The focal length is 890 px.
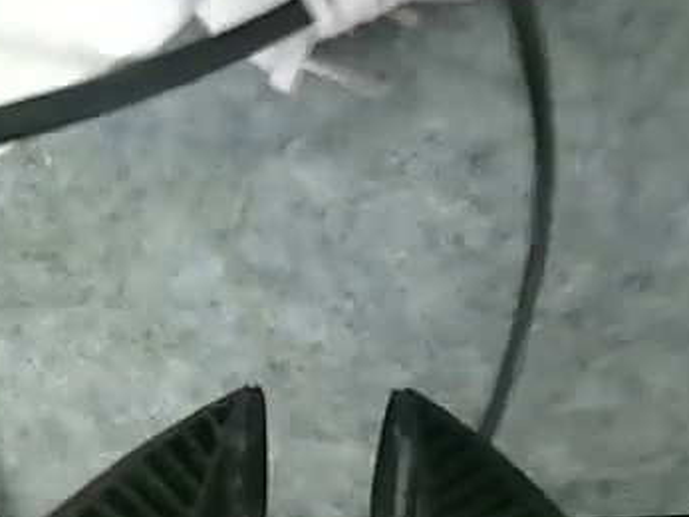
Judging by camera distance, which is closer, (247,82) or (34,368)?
(247,82)

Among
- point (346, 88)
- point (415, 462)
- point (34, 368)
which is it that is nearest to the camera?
point (415, 462)

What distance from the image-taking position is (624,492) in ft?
0.610

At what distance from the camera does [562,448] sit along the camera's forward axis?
18.3 cm

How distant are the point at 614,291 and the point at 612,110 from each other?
3.5 cm

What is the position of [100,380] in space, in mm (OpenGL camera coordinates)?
(-49, -25, -180)

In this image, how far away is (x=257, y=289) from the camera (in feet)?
0.565

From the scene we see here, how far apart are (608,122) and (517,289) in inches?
1.37

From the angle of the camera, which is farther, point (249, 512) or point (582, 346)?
point (582, 346)

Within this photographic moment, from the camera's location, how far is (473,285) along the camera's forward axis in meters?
0.171

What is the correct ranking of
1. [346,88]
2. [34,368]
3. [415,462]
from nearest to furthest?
[415,462]
[346,88]
[34,368]

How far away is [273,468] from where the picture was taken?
186mm

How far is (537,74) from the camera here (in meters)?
0.150

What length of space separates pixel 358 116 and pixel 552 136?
3.5cm

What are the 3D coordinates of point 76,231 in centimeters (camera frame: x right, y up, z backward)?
(-5.1, 0.5, -16.9)

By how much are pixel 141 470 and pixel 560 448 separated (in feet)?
0.339

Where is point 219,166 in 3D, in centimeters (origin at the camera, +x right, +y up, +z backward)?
(-2.3, 1.7, -16.4)

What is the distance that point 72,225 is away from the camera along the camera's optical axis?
0.554 ft

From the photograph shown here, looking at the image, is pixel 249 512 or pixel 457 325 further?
pixel 457 325

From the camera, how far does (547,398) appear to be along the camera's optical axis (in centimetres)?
17.9

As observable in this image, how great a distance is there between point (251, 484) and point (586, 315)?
8.4cm

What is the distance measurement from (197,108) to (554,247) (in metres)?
0.071

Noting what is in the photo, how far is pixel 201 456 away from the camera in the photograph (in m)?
0.110
